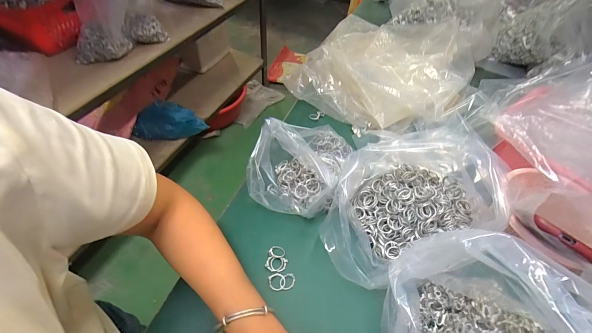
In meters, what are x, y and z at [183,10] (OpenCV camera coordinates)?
(-0.404, -0.561, 1.030)

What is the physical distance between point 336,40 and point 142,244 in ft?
3.37

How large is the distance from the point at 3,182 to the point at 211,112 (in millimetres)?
1228

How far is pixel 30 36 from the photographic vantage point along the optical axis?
833mm

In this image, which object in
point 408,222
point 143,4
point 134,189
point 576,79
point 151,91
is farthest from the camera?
point 151,91

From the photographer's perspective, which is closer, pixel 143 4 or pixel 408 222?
pixel 408 222

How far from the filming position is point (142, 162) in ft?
0.91

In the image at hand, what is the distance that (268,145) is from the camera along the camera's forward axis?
47.0cm

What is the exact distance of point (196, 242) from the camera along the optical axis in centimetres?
31.1

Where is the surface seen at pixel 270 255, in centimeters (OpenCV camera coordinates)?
(-3.5, 12.3, 39.3)

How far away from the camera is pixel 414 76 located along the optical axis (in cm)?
67.5

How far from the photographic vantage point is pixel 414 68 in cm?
68.6

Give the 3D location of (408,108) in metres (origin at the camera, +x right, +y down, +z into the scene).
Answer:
(0.218, -0.113, 0.556)

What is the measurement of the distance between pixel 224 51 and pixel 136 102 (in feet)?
1.59

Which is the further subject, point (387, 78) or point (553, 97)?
point (387, 78)

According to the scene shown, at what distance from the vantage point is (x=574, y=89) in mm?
457

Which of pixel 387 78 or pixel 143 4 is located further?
pixel 143 4

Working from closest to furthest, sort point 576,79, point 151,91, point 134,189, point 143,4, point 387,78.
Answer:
point 134,189 → point 576,79 → point 387,78 → point 143,4 → point 151,91

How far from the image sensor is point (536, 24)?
2.256ft

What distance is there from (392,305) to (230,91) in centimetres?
127.6

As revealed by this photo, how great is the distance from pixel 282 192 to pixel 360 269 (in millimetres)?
159

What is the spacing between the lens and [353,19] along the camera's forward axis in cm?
82.9

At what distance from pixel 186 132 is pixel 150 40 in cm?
35.4
